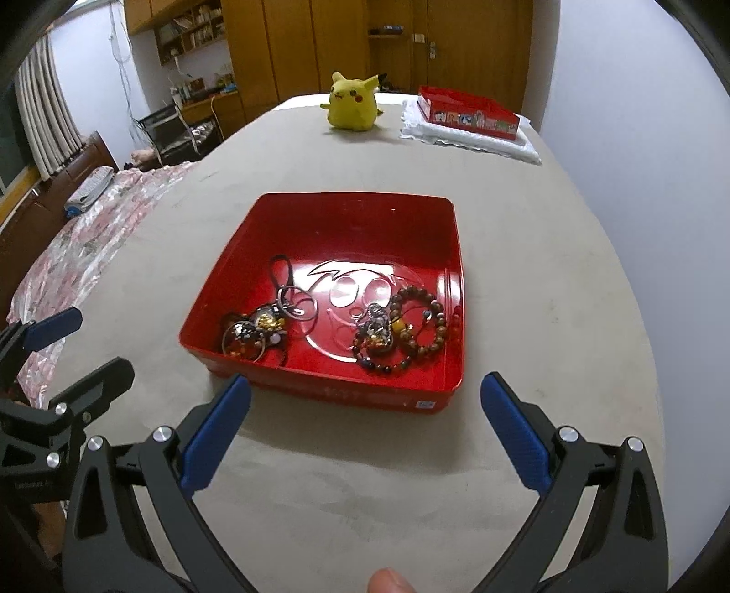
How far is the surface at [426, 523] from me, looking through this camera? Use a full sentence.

The depth of the surface at [426, 523] is 173 millimetres.

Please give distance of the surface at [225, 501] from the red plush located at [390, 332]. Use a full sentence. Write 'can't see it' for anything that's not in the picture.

can't see it

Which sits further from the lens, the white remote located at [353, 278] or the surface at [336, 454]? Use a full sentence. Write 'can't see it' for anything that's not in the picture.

can't see it

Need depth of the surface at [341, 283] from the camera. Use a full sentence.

The camera is separated from the surface at [341, 283] by 328 millimetres.

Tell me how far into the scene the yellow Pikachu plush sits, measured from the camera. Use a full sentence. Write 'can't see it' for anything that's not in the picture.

In camera coordinates, the yellow Pikachu plush has a depth of 539 millimetres.

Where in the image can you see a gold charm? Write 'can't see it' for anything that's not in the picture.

[260, 329]

